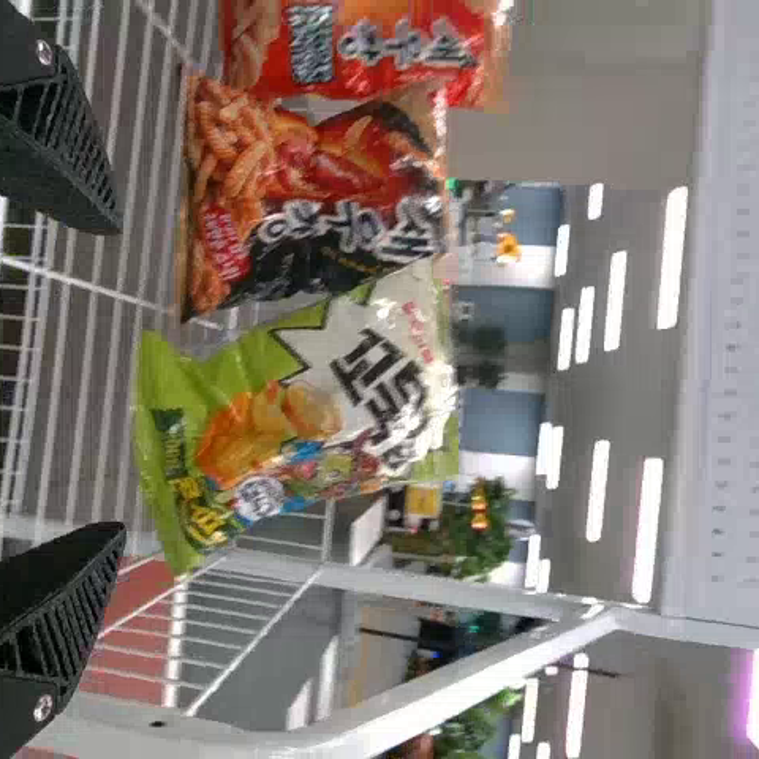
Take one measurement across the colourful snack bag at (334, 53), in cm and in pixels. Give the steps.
True span ≈ 20.2 cm
Edge pixels: (225, 53), (505, 53)
Span in pixels = 505 − 225 = 280 px
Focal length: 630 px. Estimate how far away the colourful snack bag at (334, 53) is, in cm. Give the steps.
Distance from the camera = focal length × true span ÷ span in pixels = 630 × 20.2 ÷ 280 = 45.5 cm
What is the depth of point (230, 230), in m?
0.390
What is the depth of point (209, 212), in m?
0.392
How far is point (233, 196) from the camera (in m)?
0.391
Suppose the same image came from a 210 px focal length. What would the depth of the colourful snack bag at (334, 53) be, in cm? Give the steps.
Distance from the camera = focal length × true span ÷ span in pixels = 210 × 20.2 ÷ 280 = 15.2 cm
